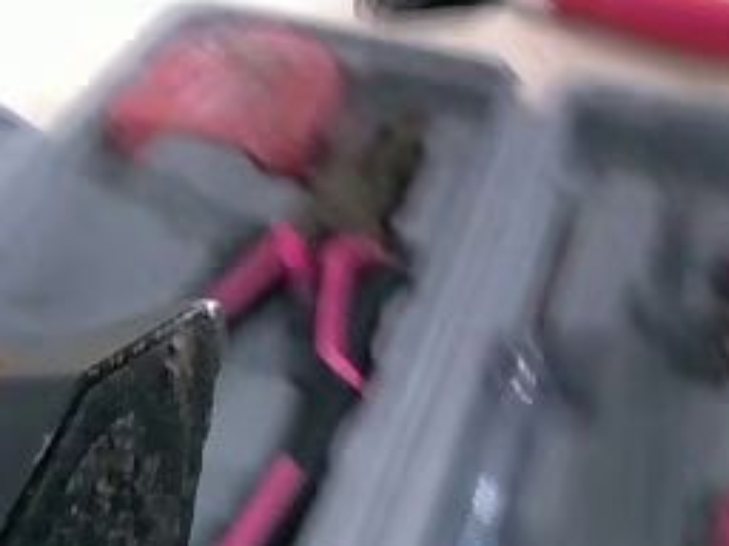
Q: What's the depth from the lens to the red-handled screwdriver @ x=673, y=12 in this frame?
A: The z-distance from the camera to the red-handled screwdriver @ x=673, y=12 is 37.3 cm.
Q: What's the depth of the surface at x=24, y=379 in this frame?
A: The z-distance from the camera to the surface at x=24, y=379 is 7.9 cm.
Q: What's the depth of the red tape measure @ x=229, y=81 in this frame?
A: The z-distance from the camera to the red tape measure @ x=229, y=81 is 32.6 cm.
